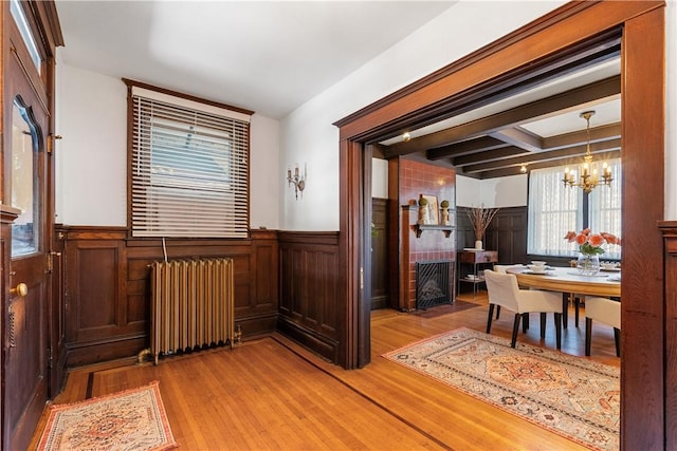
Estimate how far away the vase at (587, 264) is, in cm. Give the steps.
Opposite edges: (576, 266), (600, 266)
Physical size ≈ 27.0 cm
Size in pixels = 600 - 576 = 24 px
Focal length ≈ 320 px
Distance from the camera = focal length · physical size / size in pixels = 320 · 27.0 / 24 = 360.0 cm
